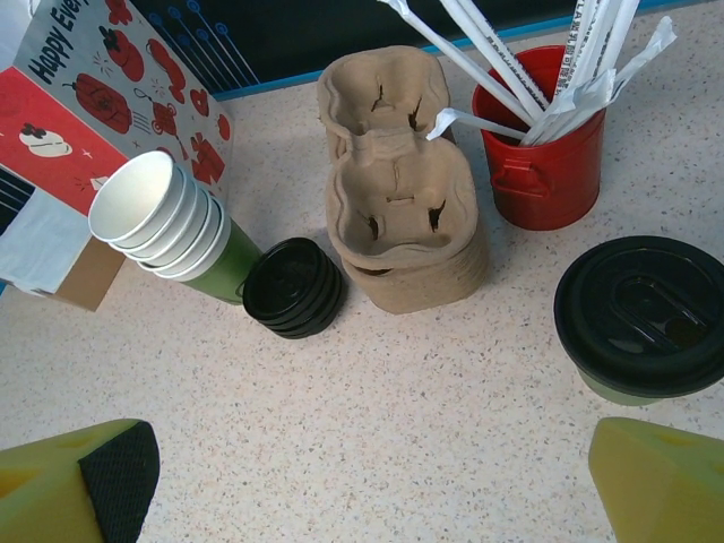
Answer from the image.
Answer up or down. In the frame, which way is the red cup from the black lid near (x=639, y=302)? up
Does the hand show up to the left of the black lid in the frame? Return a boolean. true
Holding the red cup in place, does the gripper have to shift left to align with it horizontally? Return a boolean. false
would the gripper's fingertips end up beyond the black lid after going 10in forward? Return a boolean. true
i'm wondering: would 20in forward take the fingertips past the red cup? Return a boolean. true
